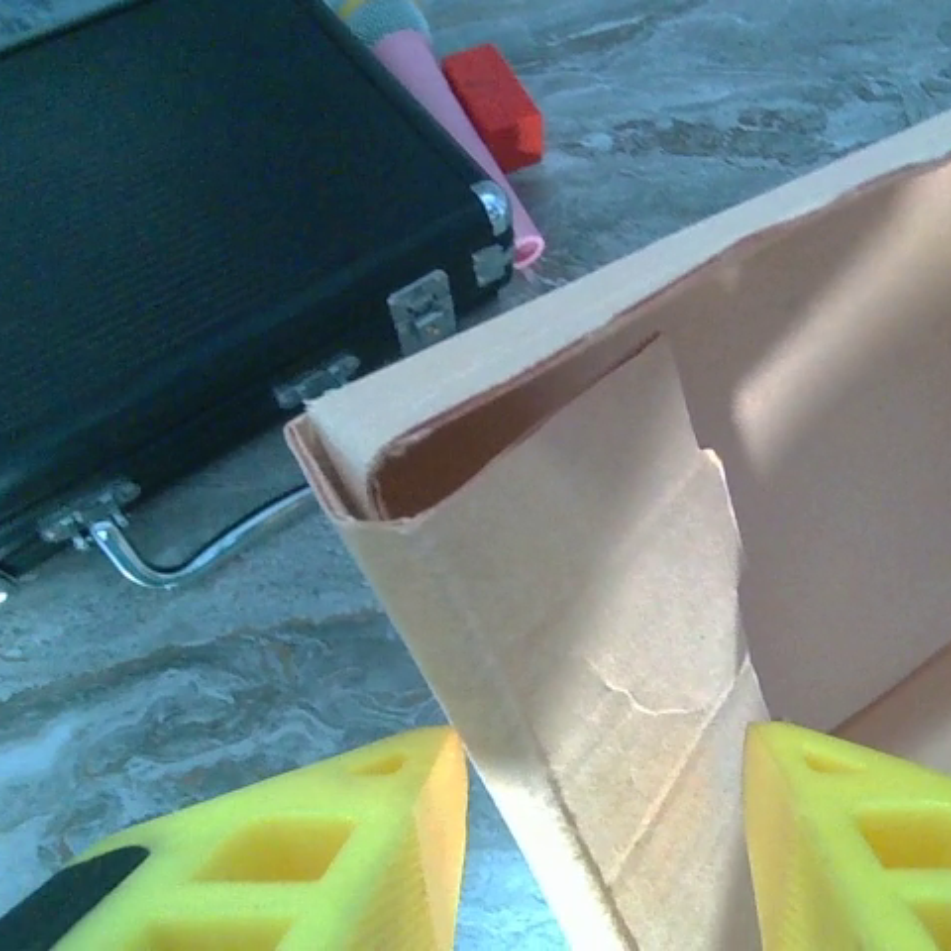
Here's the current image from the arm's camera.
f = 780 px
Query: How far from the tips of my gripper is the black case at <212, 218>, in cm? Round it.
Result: ~29 centimetres
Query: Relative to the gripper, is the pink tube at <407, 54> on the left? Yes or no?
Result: Yes
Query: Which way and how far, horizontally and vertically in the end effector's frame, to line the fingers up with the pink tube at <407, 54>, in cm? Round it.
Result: 10 centimetres to the left, then 10 centimetres up
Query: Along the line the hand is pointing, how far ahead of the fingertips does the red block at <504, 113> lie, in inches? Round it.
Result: ~14 inches
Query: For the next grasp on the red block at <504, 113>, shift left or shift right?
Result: Left
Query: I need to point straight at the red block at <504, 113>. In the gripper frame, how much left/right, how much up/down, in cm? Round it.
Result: 5 centimetres to the left, then 7 centimetres up
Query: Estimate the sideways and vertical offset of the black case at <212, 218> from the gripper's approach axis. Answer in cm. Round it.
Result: 15 centimetres to the left, then 3 centimetres up
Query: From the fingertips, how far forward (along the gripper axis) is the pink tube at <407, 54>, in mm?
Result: ~364 millimetres
